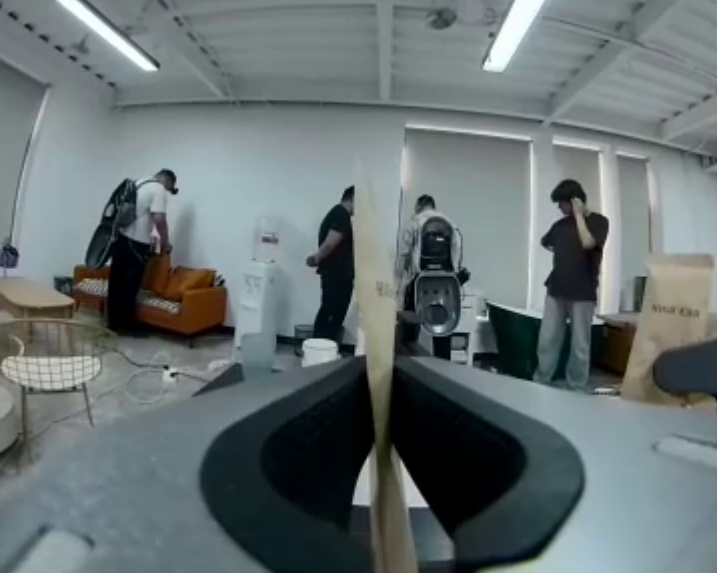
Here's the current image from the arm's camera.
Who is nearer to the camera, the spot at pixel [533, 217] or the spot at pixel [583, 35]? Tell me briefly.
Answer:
Should be the spot at pixel [583, 35].
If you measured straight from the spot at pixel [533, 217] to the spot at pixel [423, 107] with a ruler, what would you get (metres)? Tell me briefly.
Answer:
Approximately 1.86 metres.
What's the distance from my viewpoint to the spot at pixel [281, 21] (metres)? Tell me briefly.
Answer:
About 1.89 metres from the camera.
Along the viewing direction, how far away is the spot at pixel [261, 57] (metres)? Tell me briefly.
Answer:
Close to 2.44 metres.
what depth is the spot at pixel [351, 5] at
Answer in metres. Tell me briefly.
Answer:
Looks like 1.66 metres.
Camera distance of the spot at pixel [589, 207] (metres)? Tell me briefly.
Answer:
It's roughly 3.07 metres from the lens.
